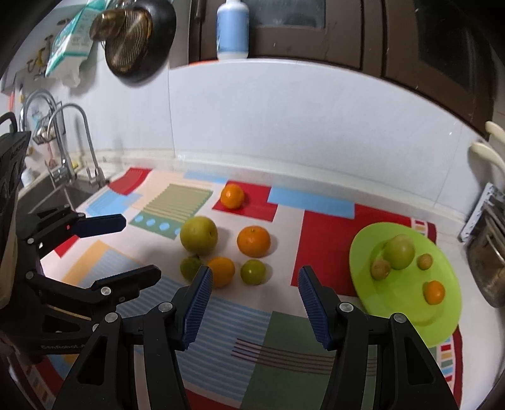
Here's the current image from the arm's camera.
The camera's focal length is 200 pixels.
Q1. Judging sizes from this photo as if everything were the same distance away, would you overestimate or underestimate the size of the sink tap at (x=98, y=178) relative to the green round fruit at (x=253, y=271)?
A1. underestimate

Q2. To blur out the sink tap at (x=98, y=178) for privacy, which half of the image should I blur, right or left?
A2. left

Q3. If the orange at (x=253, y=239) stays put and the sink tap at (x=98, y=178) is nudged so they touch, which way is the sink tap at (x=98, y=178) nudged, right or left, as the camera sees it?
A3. right

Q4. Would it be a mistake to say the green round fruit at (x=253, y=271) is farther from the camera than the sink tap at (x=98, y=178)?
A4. yes

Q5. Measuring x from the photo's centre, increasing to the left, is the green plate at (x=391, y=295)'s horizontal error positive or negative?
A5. negative

